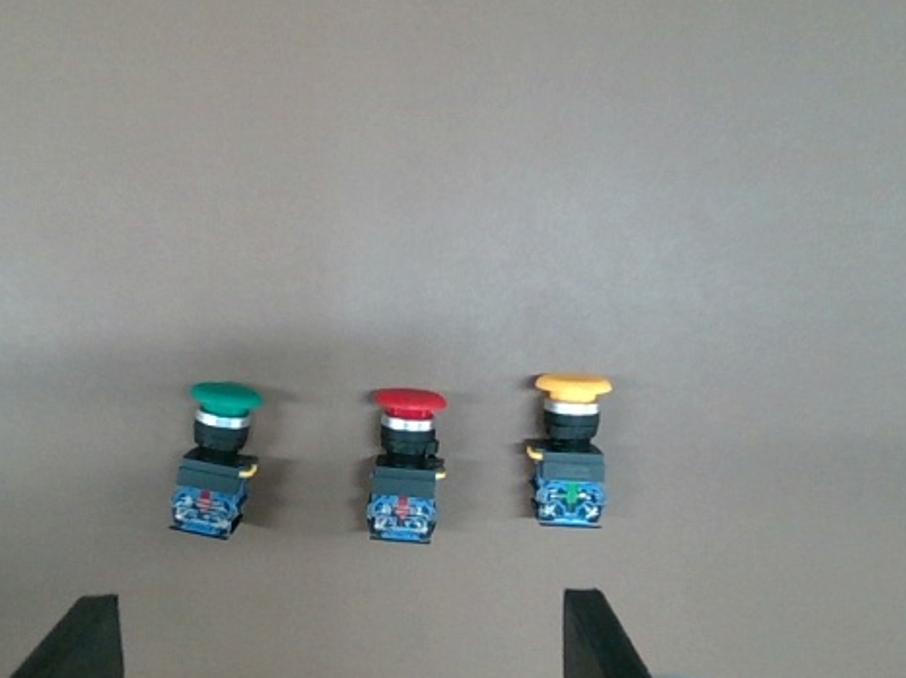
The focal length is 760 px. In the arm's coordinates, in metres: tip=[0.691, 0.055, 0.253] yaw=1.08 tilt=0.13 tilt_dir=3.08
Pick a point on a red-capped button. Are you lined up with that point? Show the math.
Red-capped button: at (401, 405)
Going straight down, the gripper lands at: (391, 446)
Error right in the image: about 0.005 m
Error up in the image: about 0.022 m
Image right, in the arm's axes = (cos(yaw), sin(yaw)) = (cos(1.08), sin(1.08)) = (0.471, 0.882)
Image up, in the arm's axes = (-sin(yaw), cos(yaw)) = (-0.882, 0.471)
Move = error right * image right + error up * image up = 0.005 * (0.471, 0.882) + 0.022 * (-0.882, 0.471) = (-0.017, 0.015) m
Target = tip + move = (0.691, 0.055) + (-0.017, 0.015) = (0.674, 0.070) m
Distance to move = sqrt((-0.017)^2 + 0.015^2) = 0.023 m
Lined up (within 0.02 m)? 0.023 >= 0.02, so no
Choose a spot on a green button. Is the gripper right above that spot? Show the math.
Green button: at (228, 401)
Going straight down, the gripper lands at: (391, 446)
Error right in the image: about -0.085 m
Error up in the image: about 0.025 m
Image right, in the arm's axes = (cos(yaw), sin(yaw)) = (cos(1.08), sin(1.08)) = (0.471, 0.882)
Image up, in the arm's axes = (-sin(yaw), cos(yaw)) = (-0.882, 0.471)
Move = error right * image right + error up * image up = -0.085 * (0.471, 0.882) + 0.025 * (-0.882, 0.471) = (-0.062, -0.063) m
Target = tip + move = (0.691, 0.055) + (-0.062, -0.063) = (0.629, -0.008) m
Distance to move = sqrt((-0.062)^2 + (-0.063)^2) = 0.088 m
Lined up (within 0.02 m)? 0.088 >= 0.02, so no
